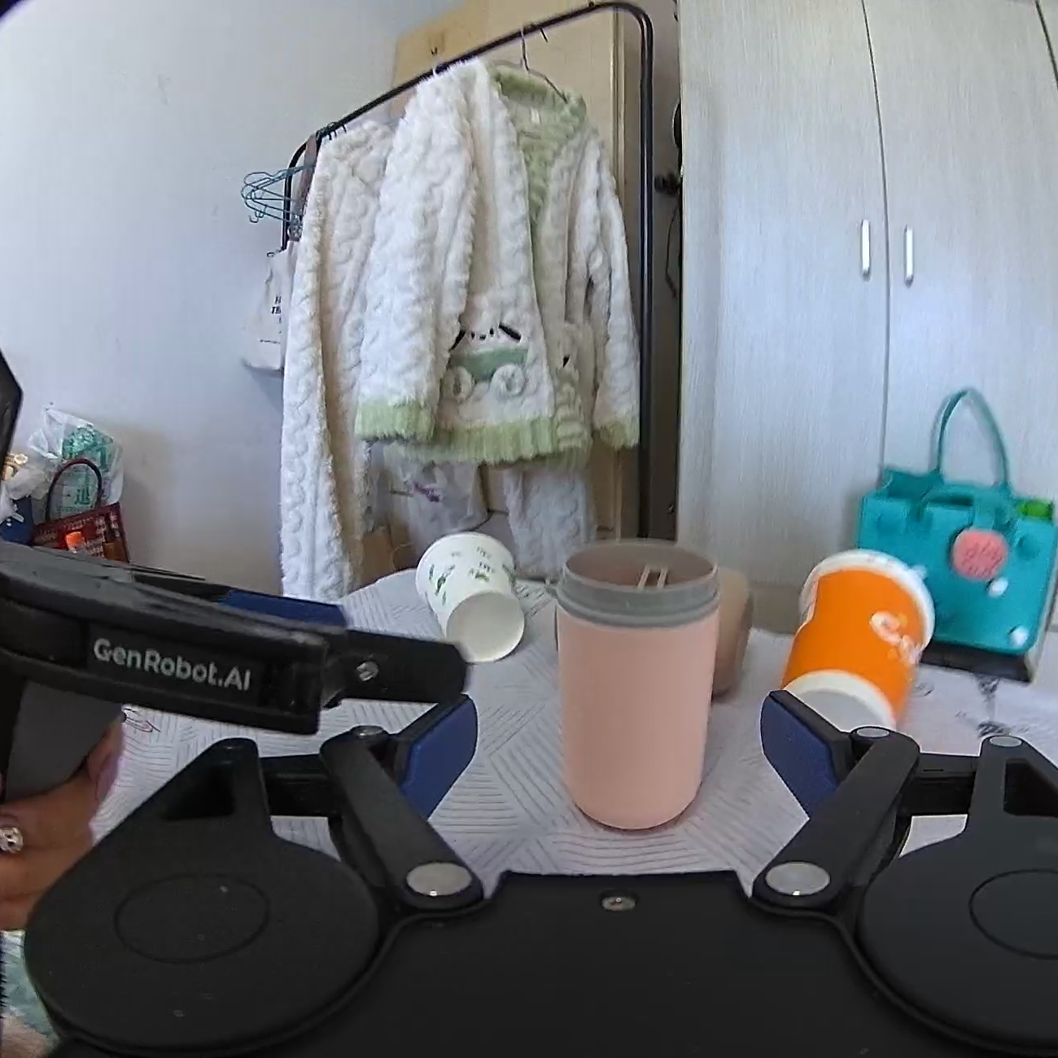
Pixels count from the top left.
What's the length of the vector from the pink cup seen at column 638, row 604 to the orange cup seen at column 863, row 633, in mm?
about 145 millimeters
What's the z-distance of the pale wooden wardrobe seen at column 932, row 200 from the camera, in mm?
about 750 millimeters
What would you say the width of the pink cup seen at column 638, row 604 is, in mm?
about 58 millimeters
